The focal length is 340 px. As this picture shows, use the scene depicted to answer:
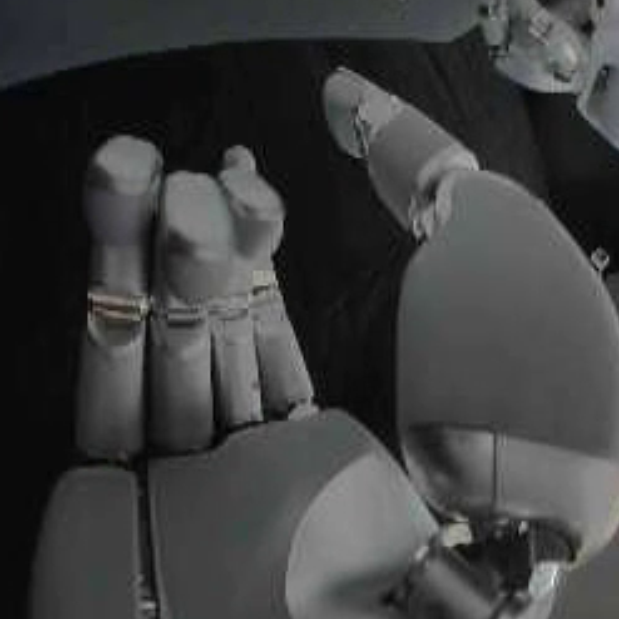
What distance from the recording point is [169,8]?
0.197 meters

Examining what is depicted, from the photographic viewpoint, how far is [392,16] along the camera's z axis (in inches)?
15.70

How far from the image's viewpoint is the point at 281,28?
0.311m

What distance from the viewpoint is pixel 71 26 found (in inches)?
6.22

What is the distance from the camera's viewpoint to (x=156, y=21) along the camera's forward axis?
0.668 ft

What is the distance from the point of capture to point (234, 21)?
0.257 meters
